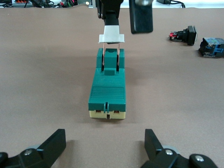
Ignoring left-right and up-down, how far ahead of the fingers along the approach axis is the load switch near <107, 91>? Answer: 0.2 in
